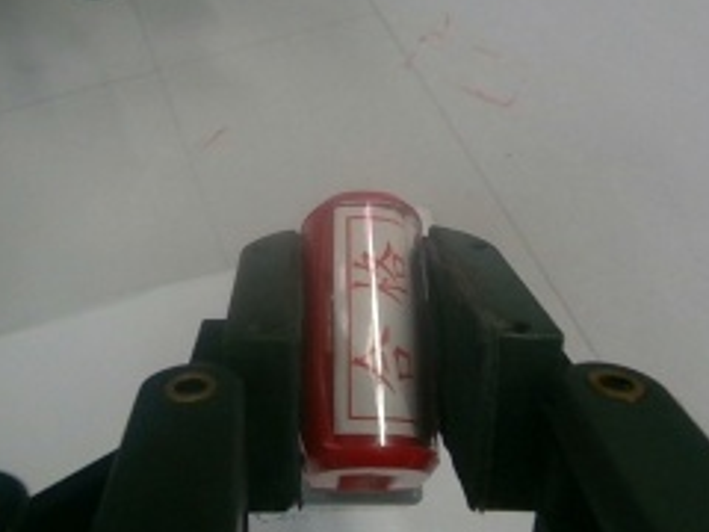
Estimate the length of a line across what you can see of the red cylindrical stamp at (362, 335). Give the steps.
Real span ≈ 4.2 cm
Edge pixels: (353, 193), (372, 491)
Span in the image = sqrt((372 - 353)^2 + (491 - 193)^2) = 299 px
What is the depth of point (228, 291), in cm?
19.6
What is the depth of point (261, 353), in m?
0.074
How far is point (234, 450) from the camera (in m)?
0.060
